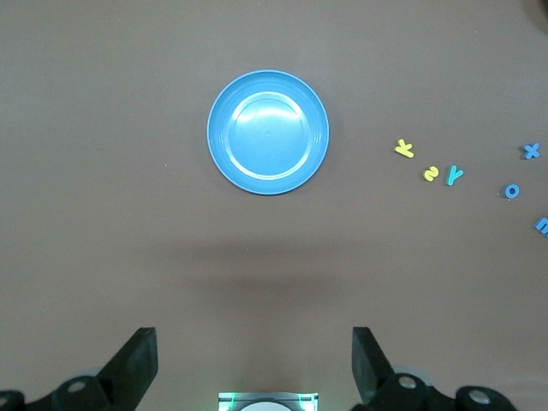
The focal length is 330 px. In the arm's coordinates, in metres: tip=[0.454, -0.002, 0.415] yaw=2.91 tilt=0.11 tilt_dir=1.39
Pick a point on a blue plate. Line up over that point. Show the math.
Blue plate: pixel (267, 123)
Where the gripper would land: (269, 197)
Error right in the picture: about -0.001 m
Error up in the picture: about 0.124 m
Picture right, in the arm's axes = (cos(yaw), sin(yaw)) = (cos(2.91), sin(2.91)) = (-0.973, 0.230)
Picture up, in the arm's axes = (-sin(yaw), cos(yaw)) = (-0.230, -0.973)
Move = error right * picture right + error up * picture up = -0.001 * (-0.973, 0.230) + 0.124 * (-0.230, -0.973) = (-0.028, -0.121) m
New position = tip + move = (0.454, -0.002) + (-0.028, -0.121) = (0.426, -0.123) m
Length of the move = sqrt((-0.028)^2 + (-0.121)^2) = 0.124 m
Already lined up (within 0.02 m)? 0.124 >= 0.02, so no
